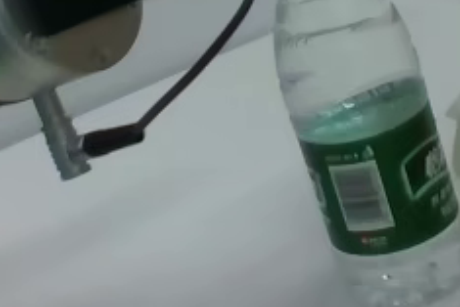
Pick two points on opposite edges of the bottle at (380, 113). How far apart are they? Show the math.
Actual size ≈ 5.7 cm
Edges: (299, 140), (428, 98)
Size in the image = √((428 − 299)² + (140 − 98)²) = 136 px
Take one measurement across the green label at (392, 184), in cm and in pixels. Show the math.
Actual size ≈ 5.7 cm
Edges: (319, 205), (447, 169)
Size in the image = √((447 − 319)² + (205 − 169)²) = 133 px
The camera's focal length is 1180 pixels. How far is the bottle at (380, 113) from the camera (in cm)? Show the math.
Depth = focal length × actual size ÷ size in the image = 1180 × 5.7 ÷ 136 = 49.5 cm
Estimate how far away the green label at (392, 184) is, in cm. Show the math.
Depth = focal length × actual size ÷ size in the image = 1180 × 5.7 ÷ 133 = 50.6 cm
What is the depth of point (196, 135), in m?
0.796
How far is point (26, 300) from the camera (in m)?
0.634
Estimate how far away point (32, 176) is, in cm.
81.8
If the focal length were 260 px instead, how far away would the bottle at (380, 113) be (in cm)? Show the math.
Depth = focal length × actual size ÷ size in the image = 260 × 5.7 ÷ 136 = 10.9 cm
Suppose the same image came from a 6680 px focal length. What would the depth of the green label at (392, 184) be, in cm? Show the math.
Depth = focal length × actual size ÷ size in the image = 6680 × 5.7 ÷ 133 = 286.3 cm
